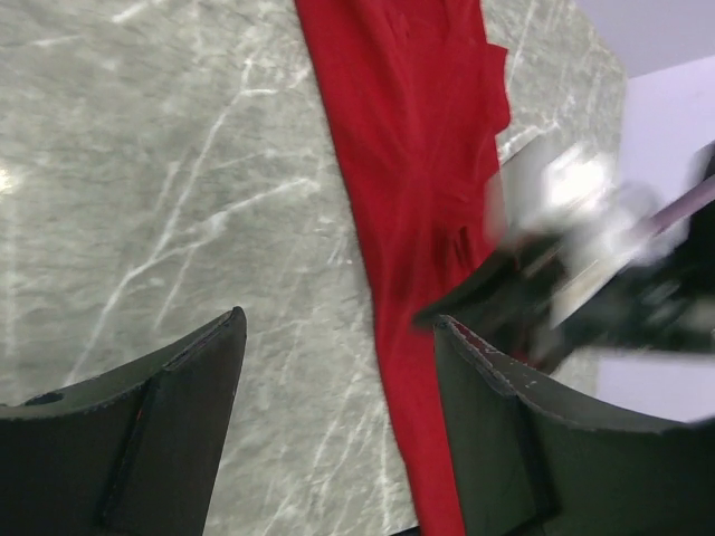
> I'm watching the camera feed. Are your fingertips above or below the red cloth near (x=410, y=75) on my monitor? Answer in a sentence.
The fingertips appear below the red cloth near (x=410, y=75) in the camera image.
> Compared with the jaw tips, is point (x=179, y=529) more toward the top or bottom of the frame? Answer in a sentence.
Point (x=179, y=529) is closer to the bottom edge than the jaw tips.
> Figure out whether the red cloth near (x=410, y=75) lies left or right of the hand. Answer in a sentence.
With respect to the fingers, the red cloth near (x=410, y=75) is located on the right.
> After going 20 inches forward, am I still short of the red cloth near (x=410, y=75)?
no
